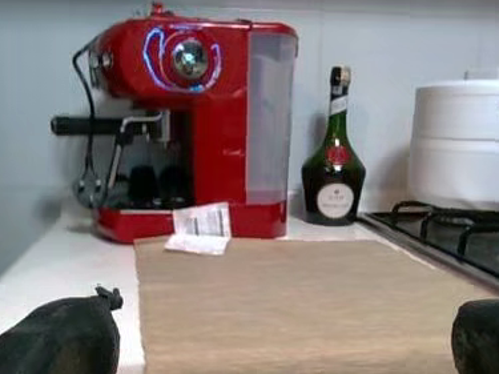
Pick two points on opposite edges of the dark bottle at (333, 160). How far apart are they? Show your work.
Actual span ≈ 23.1 cm
Edge pixels: (333, 67), (333, 221)
Span in pixels = 221 - 67 = 154 px
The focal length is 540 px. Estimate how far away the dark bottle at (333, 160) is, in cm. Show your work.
Depth = focal length × actual span / span in pixels = 540 × 23.1 / 154 = 81.0 cm
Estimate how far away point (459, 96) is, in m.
0.71
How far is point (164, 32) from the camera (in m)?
0.64
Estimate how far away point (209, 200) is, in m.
0.69
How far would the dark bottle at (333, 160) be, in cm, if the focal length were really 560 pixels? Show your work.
Depth = focal length × actual span / span in pixels = 560 × 23.1 / 154 = 84.0 cm
